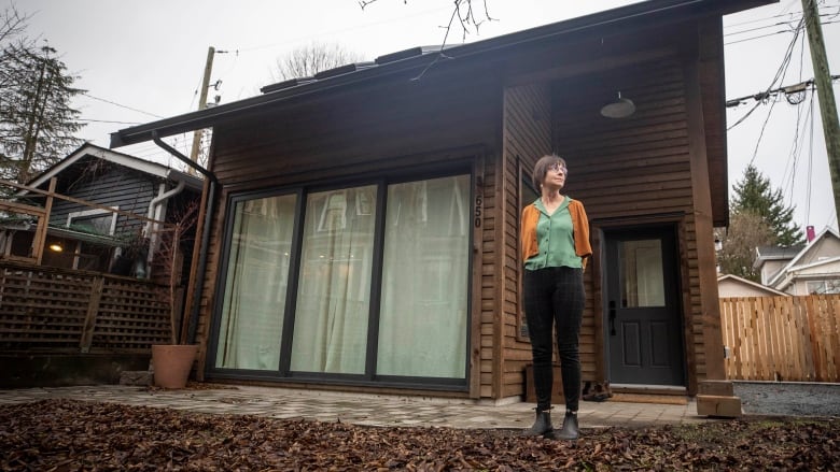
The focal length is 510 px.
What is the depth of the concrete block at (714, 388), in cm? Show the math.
Opposite edges: (698, 387), (733, 388)
Real span ≈ 22.7 cm
Apparent span = sqrt((733 - 698)^2 + (388 - 387)^2) = 35 px
Depth = focal length * real span / apparent span = 510 * 22.7 / 35 = 330.8 cm
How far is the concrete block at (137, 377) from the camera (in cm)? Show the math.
Opposite edges: (119, 378), (153, 378)
Real span ≈ 35.4 cm
Apparent span = 153 - 119 = 34 px
Depth = focal length * real span / apparent span = 510 * 35.4 / 34 = 531.0 cm
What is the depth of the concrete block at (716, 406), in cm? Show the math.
Opposite edges: (696, 405), (741, 407)
Real span ≈ 29.0 cm
Apparent span = sqrt((741 - 696)^2 + (407 - 405)^2) = 45 px
Depth = focal length * real span / apparent span = 510 * 29.0 / 45 = 328.7 cm
